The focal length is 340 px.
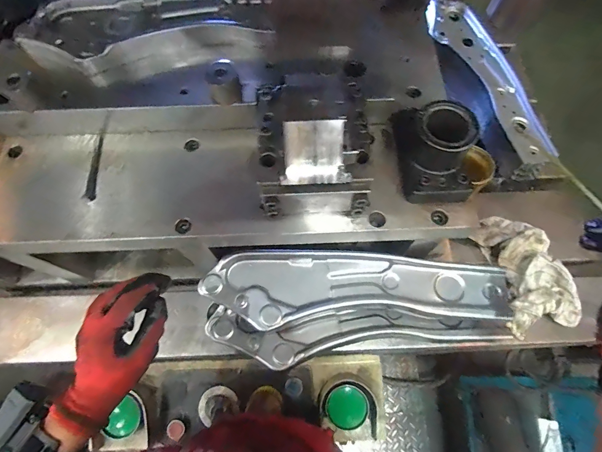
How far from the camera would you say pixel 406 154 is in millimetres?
448

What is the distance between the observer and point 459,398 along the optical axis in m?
1.334

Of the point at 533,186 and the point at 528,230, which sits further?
the point at 533,186

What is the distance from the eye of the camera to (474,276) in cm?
48.4

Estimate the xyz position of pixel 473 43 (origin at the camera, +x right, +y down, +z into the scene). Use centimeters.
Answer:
(36.2, -38.2, 70.7)

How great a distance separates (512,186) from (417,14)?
0.391 meters

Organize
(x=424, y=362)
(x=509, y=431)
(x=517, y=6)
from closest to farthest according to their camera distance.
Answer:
(x=517, y=6) < (x=509, y=431) < (x=424, y=362)

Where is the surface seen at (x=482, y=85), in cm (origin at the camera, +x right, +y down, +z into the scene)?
(37.4, -29.0, 69.4)

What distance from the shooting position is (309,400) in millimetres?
558

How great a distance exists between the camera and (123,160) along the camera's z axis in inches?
17.77

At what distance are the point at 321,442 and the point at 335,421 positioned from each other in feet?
0.447

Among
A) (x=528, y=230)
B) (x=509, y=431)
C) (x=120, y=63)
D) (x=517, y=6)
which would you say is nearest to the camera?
(x=517, y=6)

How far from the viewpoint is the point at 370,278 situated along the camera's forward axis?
486 mm

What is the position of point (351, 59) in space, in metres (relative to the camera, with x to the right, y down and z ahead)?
(0.069, -0.226, 0.459)

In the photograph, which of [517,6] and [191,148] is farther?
[191,148]

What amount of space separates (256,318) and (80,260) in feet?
1.091

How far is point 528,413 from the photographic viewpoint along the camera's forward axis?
1.220 m

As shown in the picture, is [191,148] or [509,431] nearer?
[191,148]

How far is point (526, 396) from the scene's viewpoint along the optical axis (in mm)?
1221

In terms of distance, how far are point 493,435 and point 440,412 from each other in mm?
199

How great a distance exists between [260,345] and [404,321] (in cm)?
21.4

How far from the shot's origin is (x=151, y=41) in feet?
1.427

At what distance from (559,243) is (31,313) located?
0.978 m
